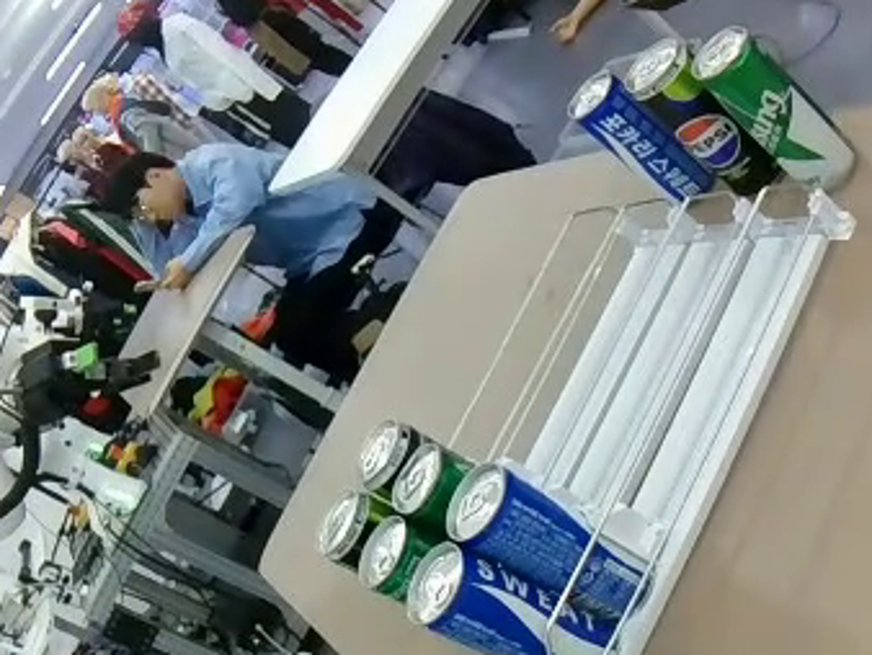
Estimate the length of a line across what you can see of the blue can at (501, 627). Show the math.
Physical span ≈ 4.9 cm
Edges: (489, 654), (523, 582)
Span in pixels = sqrt((523 - 489)^2 + (654 - 582)^2) = 80 px
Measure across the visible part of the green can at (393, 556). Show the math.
Physical span ≈ 4.5 cm
Edges: (375, 588), (410, 527)
Span in pixels = sqrt((410 - 375)^2 + (588 - 527)^2) = 70 px
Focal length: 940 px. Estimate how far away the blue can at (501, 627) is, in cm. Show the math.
Distance from the camera = focal length * physical span / span in pixels = 940 * 4.9 / 80 = 57.6 cm
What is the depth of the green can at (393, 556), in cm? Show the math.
Distance from the camera = focal length * physical span / span in pixels = 940 * 4.5 / 70 = 60.4 cm
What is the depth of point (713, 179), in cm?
75.8
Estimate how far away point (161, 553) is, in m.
2.709
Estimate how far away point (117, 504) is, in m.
2.598
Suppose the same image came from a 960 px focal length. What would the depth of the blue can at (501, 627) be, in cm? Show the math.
Distance from the camera = focal length * physical span / span in pixels = 960 * 4.9 / 80 = 58.8 cm
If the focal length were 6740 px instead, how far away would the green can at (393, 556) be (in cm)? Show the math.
Distance from the camera = focal length * physical span / span in pixels = 6740 * 4.5 / 70 = 433.3 cm
